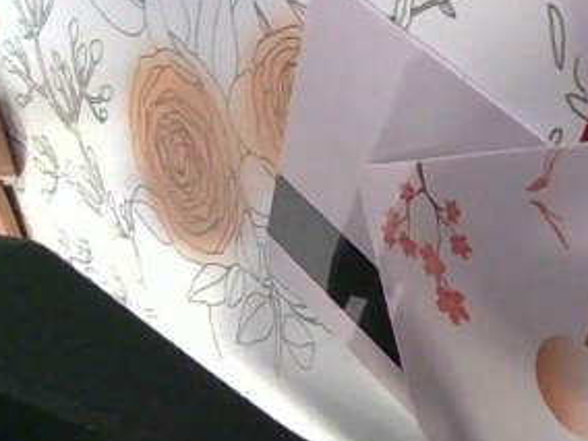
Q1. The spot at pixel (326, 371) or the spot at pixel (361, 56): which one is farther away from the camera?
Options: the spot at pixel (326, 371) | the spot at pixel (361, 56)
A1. the spot at pixel (326, 371)

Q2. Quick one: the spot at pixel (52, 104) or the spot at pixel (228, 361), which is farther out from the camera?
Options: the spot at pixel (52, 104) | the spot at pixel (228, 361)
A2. the spot at pixel (52, 104)

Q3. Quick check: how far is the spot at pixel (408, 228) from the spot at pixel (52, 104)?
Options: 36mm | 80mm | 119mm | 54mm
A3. 119mm

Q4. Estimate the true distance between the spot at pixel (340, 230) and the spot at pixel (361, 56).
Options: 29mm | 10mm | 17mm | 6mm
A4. 29mm

